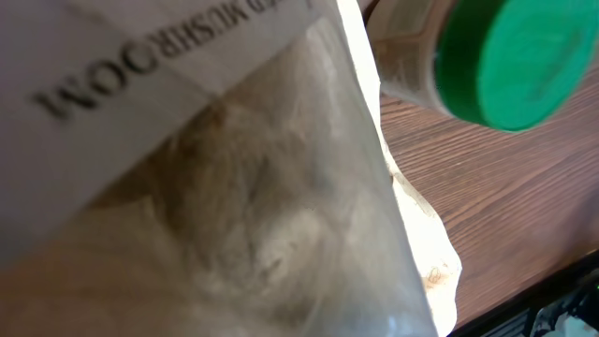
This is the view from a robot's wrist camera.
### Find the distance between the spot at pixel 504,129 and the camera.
12.7 cm

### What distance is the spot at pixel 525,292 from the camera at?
41.0 cm

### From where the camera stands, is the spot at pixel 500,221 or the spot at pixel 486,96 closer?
the spot at pixel 486,96

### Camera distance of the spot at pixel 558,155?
30.2 cm

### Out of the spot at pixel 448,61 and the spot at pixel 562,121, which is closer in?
the spot at pixel 448,61

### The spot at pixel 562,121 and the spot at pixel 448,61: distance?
24.5 cm

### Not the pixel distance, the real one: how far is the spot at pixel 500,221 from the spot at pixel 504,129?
23.4 cm

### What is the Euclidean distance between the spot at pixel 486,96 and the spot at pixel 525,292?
42.4 cm

